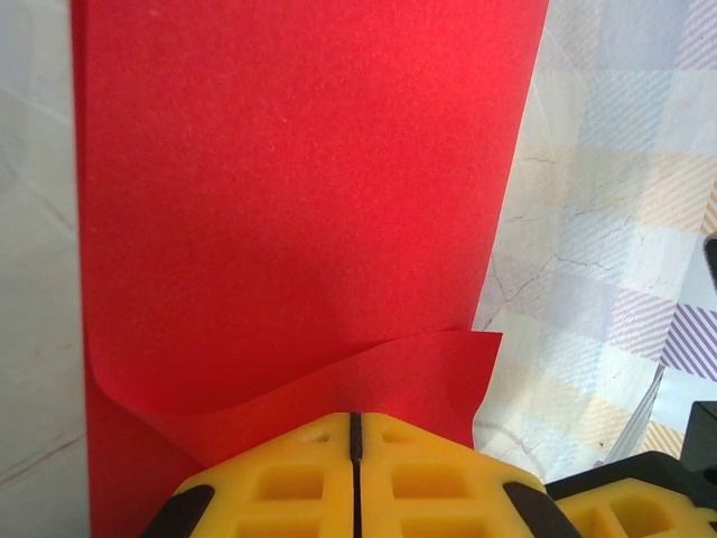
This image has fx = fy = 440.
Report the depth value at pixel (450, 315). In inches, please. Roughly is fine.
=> 4 in
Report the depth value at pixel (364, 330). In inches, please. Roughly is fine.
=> 4 in
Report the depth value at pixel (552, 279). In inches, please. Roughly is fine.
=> 6 in
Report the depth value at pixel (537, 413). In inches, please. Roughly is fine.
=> 8 in
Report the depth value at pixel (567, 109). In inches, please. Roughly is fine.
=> 5 in
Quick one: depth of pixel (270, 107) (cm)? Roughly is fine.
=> 6 cm
